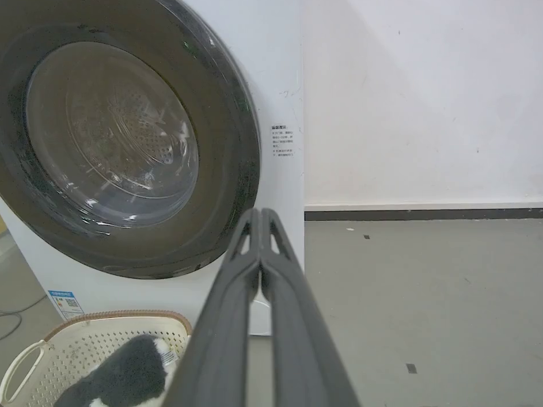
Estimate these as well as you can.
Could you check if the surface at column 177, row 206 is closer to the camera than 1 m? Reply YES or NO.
YES
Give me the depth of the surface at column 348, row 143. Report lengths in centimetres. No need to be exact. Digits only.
90
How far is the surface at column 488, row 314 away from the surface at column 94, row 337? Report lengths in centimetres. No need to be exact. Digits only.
88
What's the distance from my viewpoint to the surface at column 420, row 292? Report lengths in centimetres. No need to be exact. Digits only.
75
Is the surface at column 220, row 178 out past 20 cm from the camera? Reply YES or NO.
YES
